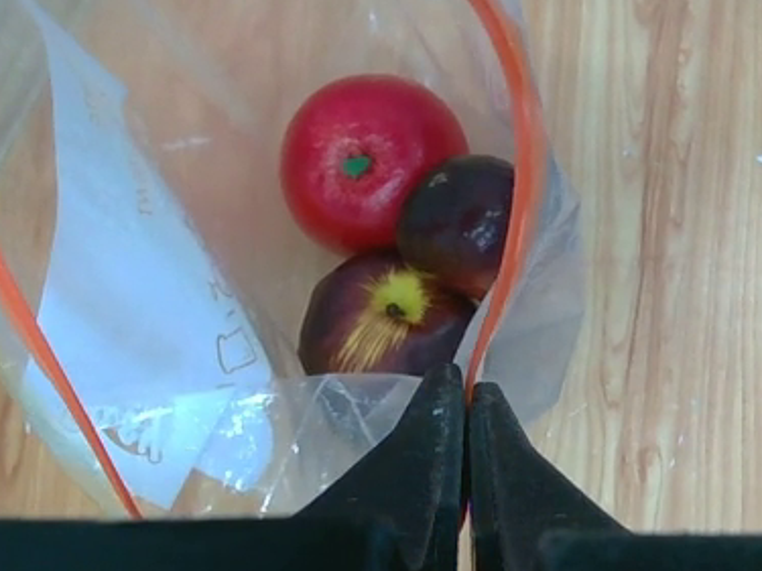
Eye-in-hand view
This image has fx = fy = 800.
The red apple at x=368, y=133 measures 7 cm across.
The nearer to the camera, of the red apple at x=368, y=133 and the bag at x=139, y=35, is the red apple.
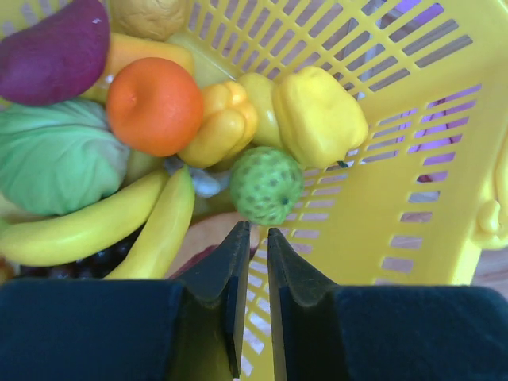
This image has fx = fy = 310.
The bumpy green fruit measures 7 cm across.
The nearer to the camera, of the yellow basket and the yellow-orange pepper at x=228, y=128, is the yellow basket.
